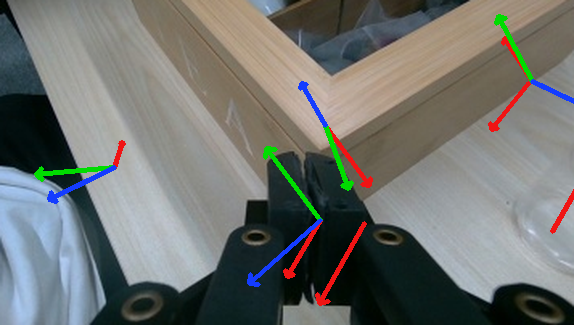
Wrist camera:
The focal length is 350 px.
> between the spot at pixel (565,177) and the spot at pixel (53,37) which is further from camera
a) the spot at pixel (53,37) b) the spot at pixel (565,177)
a) the spot at pixel (53,37)
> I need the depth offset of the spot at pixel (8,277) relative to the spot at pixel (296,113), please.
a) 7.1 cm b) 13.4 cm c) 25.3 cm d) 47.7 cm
a) 7.1 cm
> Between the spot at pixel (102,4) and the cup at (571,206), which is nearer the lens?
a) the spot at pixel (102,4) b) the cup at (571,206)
b) the cup at (571,206)
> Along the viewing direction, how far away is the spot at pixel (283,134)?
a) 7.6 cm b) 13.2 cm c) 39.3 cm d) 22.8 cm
b) 13.2 cm
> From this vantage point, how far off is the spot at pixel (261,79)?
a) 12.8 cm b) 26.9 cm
a) 12.8 cm
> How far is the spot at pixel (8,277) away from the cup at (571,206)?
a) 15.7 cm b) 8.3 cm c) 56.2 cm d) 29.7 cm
d) 29.7 cm
